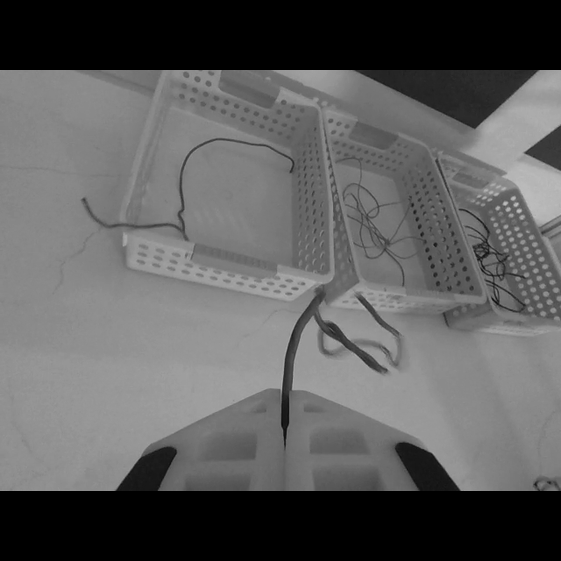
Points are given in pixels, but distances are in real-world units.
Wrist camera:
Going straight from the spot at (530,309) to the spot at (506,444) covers 24.9 centimetres.
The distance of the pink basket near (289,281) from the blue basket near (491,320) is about 31.0 centimetres.
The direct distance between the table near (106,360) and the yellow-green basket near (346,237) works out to 27.7 centimetres.
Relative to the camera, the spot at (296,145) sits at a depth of 52.2 centimetres.
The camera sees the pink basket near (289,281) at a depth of 36.0 centimetres.
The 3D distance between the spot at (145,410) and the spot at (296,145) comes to 41.3 centimetres.
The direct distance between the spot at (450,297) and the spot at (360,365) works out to 13.7 centimetres.
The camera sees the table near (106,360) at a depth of 30.8 centimetres.
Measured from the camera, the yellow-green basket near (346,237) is 39.8 centimetres away.
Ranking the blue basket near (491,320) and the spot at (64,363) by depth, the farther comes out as the blue basket near (491,320).
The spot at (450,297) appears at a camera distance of 41.7 centimetres.
